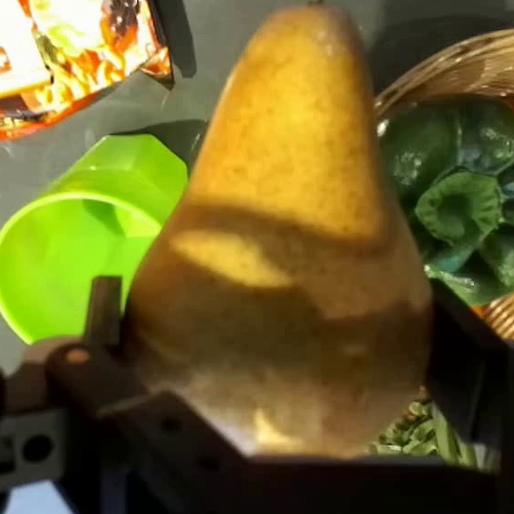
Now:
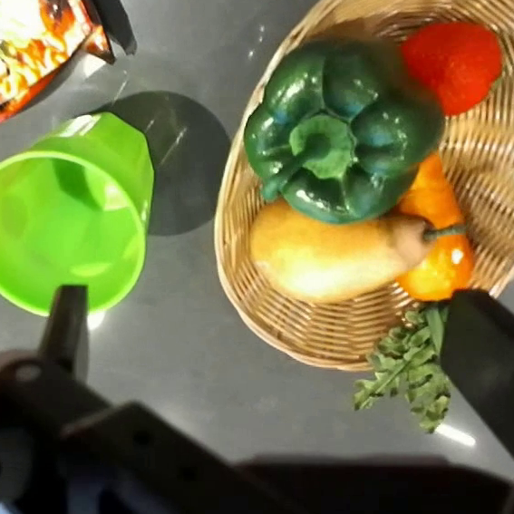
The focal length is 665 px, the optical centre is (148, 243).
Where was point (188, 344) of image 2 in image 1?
hidden
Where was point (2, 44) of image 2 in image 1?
[49, 48]
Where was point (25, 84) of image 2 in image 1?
[70, 97]
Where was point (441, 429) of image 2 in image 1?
hidden
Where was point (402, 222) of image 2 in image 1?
hidden
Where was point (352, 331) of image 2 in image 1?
hidden
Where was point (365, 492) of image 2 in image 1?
on the gripper
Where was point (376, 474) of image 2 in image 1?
on the gripper
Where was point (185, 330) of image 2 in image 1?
hidden
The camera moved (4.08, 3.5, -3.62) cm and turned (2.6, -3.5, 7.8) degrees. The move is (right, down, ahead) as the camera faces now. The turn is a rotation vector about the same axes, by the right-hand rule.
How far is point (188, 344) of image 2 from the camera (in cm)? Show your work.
Match in image 1: hidden, so can't triangulate
Depth ≈ 46.8 cm
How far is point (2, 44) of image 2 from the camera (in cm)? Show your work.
Match in image 1: (49, 48)
Lens distortion: small
Without the rotation = (49, 48) rotated by (-2.6, 3.5, -7.8) degrees = (68, 94)
Parallax in x = 68 − 2 = 66 px
Pixels from centre = 68 − 148 = -80 px
Depth = (focal length × move right − pixels from centre × move ahead) / parallax = (665 × 4.08 − (-80) × (-3.62)) / 66 = (2713.2 − 289.6) / 66 = 2423.6 / 66 = 36.7 cm
